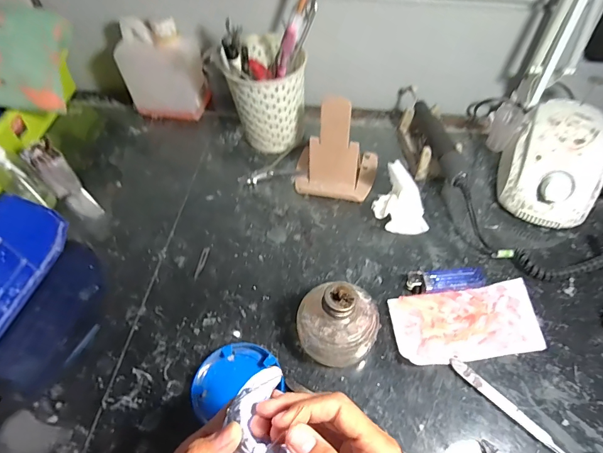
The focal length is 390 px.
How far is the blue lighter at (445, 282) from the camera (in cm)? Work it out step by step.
Endpoints: (405, 283), (485, 278)
Physical size ≈ 8.6 cm
Size in pixels = √((485 - 405)² + (283 - 278)²) = 80 px
Depth = focal length · physical size / size in pixels = 390 · 8.6 / 80 = 41.9 cm
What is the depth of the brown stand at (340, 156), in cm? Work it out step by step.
Endpoints: (335, 96), (335, 199)
Physical size ≈ 12.2 cm
Size in pixels = 199 - 96 = 103 px
Depth = focal length · physical size / size in pixels = 390 · 12.2 / 103 = 46.2 cm
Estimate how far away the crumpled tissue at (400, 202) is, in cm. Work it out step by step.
Endpoints: (389, 162), (407, 235)
Physical size ≈ 8.6 cm
Size in pixels = √((407 - 389)² + (235 - 162)²) = 75 px
Depth = focal length · physical size / size in pixels = 390 · 8.6 / 75 = 44.7 cm
